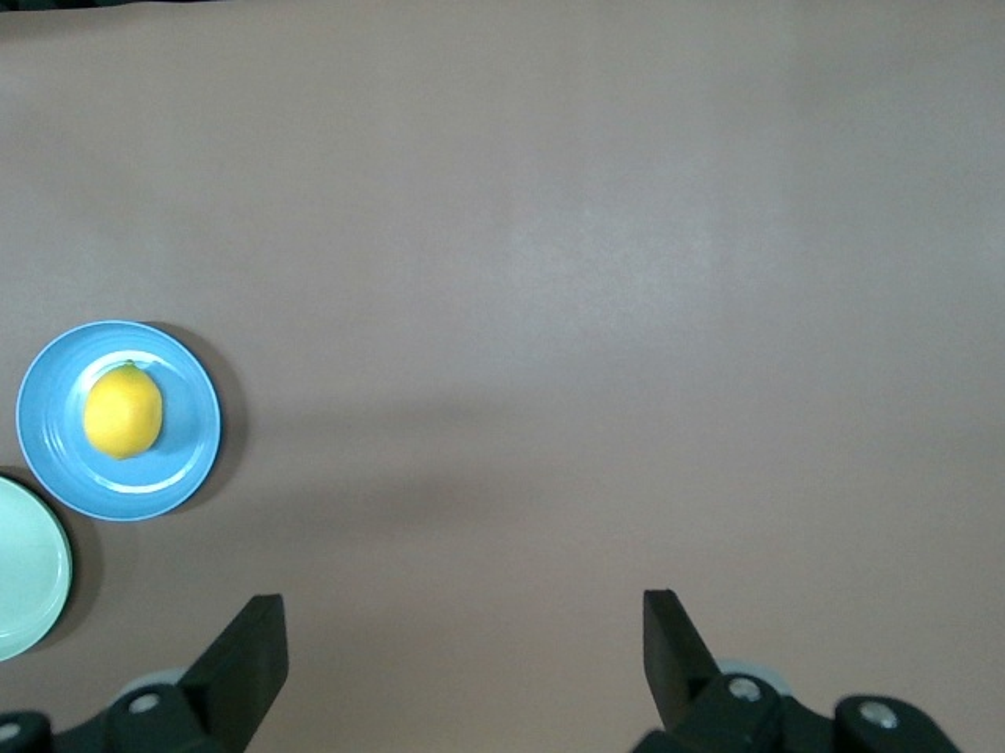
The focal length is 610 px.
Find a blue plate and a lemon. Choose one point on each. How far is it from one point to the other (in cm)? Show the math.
Blue plate: at (184, 455), depth ≈ 60.2 cm
Lemon: at (124, 410), depth ≈ 54.8 cm
Difference in the image plane ≈ 5.5 cm
Depth difference = 60.2 - 54.8 = 5.4 cm
Total distance = sqrt(difference in the image plane^2 + depth difference^2) = sqrt(5.5^2 + 5.4^2) = 7.7 cm
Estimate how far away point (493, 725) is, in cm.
63.1
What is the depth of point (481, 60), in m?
0.583
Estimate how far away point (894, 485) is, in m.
0.612
